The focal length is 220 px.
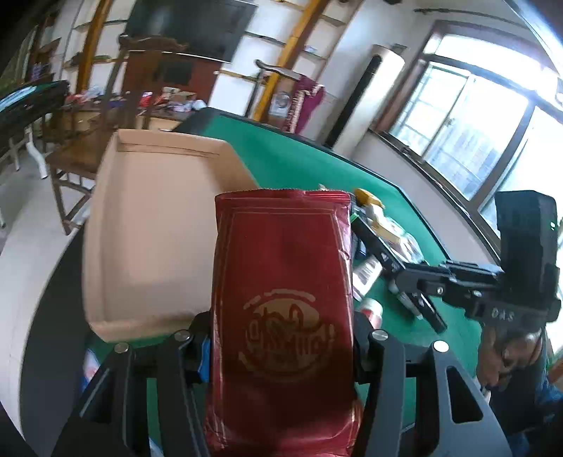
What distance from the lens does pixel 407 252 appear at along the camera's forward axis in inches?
14.44

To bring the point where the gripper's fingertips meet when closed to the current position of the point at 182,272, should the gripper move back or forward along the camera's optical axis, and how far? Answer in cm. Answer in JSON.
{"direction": "forward", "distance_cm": 5.8}

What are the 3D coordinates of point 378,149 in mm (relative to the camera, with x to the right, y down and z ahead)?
(964, -857, 1854)

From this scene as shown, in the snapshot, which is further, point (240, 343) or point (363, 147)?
point (363, 147)

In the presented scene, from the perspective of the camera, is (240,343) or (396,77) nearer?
(240,343)

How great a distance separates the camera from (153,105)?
74.6cm

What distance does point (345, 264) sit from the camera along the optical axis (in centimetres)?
8.7

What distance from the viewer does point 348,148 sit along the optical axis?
2.000 m

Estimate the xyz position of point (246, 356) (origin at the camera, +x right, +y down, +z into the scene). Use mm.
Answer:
(-13, 44, 70)

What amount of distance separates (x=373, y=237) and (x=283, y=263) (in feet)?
0.329

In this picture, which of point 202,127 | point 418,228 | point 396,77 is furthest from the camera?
point 396,77

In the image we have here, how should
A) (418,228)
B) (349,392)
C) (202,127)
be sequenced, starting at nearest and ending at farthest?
(349,392)
(202,127)
(418,228)

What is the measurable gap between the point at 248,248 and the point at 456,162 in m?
1.927

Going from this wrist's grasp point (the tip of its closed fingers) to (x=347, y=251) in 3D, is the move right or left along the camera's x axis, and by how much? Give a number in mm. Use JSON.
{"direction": "right", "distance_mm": 29}

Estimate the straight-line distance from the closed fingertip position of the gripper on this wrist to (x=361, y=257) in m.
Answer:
0.240

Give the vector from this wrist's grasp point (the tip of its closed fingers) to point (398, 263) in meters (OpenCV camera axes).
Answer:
(0.090, -0.014, 0.017)

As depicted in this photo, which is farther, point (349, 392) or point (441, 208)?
point (441, 208)

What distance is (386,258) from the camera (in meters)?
0.153

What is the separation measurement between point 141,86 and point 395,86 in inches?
88.78

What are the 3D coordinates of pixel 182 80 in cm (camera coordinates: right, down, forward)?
(-98.2, -155.2, 157.5)

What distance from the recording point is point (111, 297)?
0.445 ft

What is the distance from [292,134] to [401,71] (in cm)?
196.1

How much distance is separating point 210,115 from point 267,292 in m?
0.662

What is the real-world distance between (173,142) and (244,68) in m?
2.018

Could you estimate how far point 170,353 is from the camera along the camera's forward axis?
0.203 feet

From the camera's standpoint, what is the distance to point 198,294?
0.595 ft

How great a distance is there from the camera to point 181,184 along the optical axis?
10.74 inches
